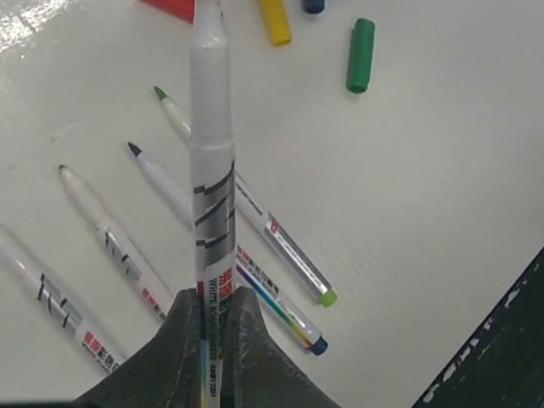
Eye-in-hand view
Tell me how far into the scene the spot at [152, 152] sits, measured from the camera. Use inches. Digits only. 9.9
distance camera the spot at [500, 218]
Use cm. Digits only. 35.7
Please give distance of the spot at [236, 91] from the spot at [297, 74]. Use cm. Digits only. 4.0
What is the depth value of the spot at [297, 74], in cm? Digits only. 29.9
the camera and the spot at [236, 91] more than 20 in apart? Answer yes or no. no
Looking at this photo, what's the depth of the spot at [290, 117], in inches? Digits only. 11.5
